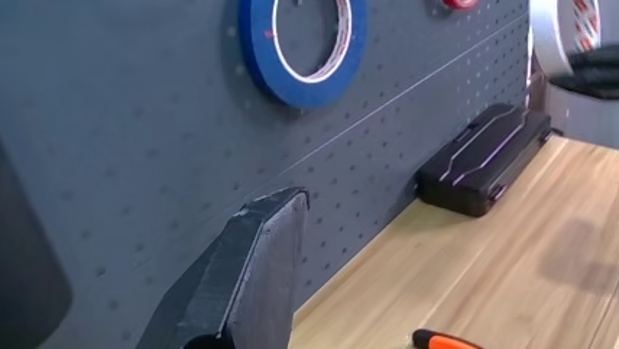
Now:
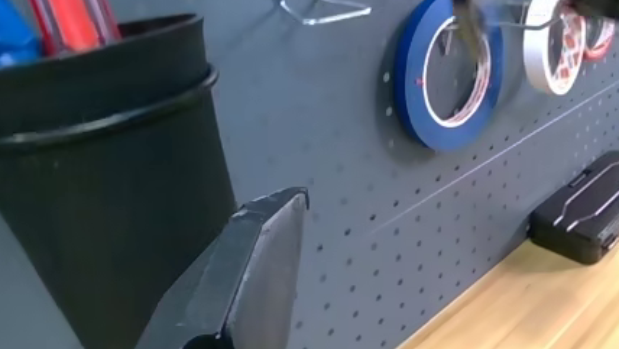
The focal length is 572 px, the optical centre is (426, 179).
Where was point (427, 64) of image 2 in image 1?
[276, 14]
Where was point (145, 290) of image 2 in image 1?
out of view
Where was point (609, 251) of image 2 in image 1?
[496, 201]
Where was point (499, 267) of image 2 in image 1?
[388, 229]
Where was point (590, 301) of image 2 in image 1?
[481, 253]
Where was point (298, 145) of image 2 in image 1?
[129, 110]
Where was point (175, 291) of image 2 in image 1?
on the gripper
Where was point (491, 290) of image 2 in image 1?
[380, 253]
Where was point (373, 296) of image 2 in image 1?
hidden
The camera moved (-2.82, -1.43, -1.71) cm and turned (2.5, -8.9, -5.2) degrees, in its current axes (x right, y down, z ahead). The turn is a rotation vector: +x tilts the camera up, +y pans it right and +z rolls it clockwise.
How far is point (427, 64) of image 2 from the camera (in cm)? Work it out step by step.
Match in image 1: (276, 14)
Lens distortion: small
With the camera's turn undone = (276, 14) rotated by (-2.5, 8.9, 5.2) degrees = (383, 36)
Shift in x = 383 − 427 = -44 px
Pixels from centre = 383 − 426 = -43 px
Depth = (focal length × move right − pixels from centre × move ahead) / shift = (572 × (-2.82) − (-43) × (-1.71)) / (-44) = (-1613.04 − 73.53) / (-44) = -1686.57 / (-44) = 38.3 cm
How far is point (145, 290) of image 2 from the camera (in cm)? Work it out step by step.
Match in image 1: out of view, so can't triangulate
Depth ≈ 17.8 cm
